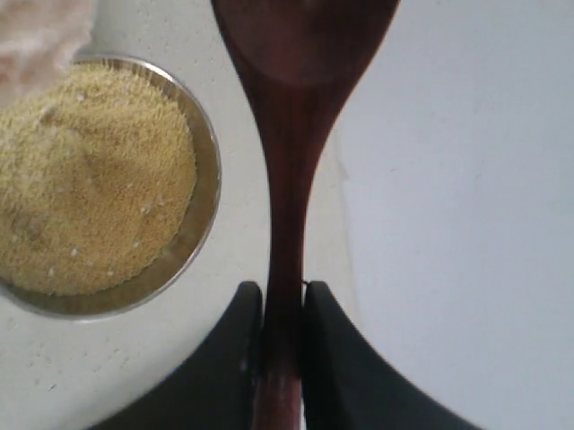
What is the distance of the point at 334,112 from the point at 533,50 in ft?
1.019

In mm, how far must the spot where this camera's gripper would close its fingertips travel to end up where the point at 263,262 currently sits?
310

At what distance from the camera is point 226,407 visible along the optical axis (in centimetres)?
6.5

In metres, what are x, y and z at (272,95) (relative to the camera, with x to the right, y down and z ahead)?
(-0.003, -0.021, 0.094)

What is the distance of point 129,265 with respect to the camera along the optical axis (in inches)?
10.26

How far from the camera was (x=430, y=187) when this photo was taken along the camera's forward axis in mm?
441

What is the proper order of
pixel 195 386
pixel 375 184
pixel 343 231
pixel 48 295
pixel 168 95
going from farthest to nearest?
1. pixel 343 231
2. pixel 375 184
3. pixel 168 95
4. pixel 48 295
5. pixel 195 386

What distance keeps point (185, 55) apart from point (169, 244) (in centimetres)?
13.7

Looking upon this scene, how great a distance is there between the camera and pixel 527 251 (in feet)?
1.325

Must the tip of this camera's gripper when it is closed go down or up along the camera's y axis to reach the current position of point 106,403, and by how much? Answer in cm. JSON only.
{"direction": "down", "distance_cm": 11.6}

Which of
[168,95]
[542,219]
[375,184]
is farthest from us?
[375,184]

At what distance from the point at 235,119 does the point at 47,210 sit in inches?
7.05

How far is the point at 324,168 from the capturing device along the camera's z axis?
48.3 centimetres

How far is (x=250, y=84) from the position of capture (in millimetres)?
94

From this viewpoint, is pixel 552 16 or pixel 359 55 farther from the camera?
pixel 552 16

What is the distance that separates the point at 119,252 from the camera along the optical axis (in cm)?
25.5

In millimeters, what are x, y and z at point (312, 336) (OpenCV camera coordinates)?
(6, 30, 95)

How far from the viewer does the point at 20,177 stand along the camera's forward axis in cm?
20.6

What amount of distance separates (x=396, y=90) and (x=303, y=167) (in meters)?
0.352

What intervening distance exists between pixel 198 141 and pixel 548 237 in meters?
0.312

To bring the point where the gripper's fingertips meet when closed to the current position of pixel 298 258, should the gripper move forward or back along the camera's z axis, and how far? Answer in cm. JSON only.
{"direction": "back", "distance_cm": 2.1}

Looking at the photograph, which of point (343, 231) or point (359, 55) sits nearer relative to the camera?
point (359, 55)

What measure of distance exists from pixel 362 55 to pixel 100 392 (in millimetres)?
310

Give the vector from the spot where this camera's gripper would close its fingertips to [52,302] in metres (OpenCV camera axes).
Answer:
(-0.114, 0.020, 0.099)

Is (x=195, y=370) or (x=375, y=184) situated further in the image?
(x=375, y=184)

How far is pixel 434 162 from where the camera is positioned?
1.401 ft

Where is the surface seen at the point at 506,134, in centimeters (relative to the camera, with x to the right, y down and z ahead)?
(18.5, -5.2, 37.4)
